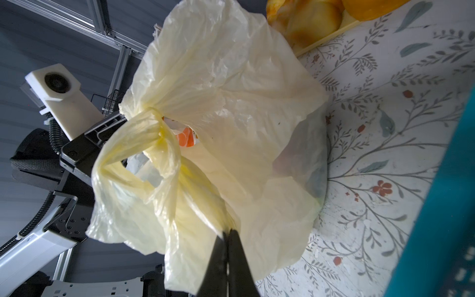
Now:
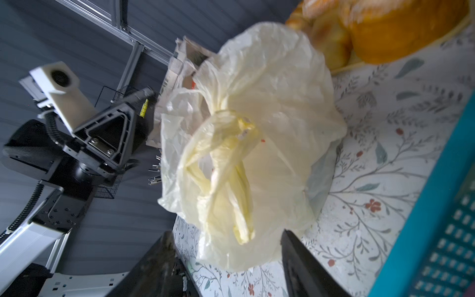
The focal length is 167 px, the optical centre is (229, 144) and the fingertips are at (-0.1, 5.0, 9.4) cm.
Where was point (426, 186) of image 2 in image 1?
[446, 157]
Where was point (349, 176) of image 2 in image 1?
[351, 156]
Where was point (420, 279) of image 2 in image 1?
[449, 288]
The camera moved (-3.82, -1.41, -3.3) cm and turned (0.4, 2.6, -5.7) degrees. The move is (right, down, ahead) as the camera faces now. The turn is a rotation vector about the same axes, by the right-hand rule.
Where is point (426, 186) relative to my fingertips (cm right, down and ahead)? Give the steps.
In image 1: (446, 157)
Lens distortion: small, but non-square pixels can throw off triangulation
Depth by eye ≈ 11.6 cm
Right of the camera ≈ 13.8 cm
Down from the camera ≈ 2.7 cm
From the fingertips = (right, down, depth) − fingertips = (13.8, 2.7, 11.6) − (-0.1, 5.0, 9.4) = (13.9, -2.3, 2.2) cm
Would the fingertips close on that exact spot? no
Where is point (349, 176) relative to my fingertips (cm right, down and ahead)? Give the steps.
In image 1: (351, 156)
Lens distortion: small
With the camera's turn undone = (351, 156) rotated by (-0.4, -2.6, 5.7) degrees = (338, 168)
Disparity in x = 338 − 349 = -11 px
Pixels from centre = 338 − 229 = 109 px
Depth = (focal length × move right − pixels from centre × move ahead) ÷ disparity = (167 × (-3.82) − 109 × (-3.3)) ÷ (-11) = (-637.94 − (-359.7)) ÷ (-11) = -278.24 ÷ (-11) = 25.3 cm
Right of the camera ≈ 18.4 cm
Down from the camera ≈ 4.5 cm
From the fingertips = (right, down, depth) − fingertips = (18.4, 4.5, 25.3) − (-0.1, 5.0, 9.4) = (18.5, -0.5, 15.9) cm
Would the fingertips close on that exact spot? no
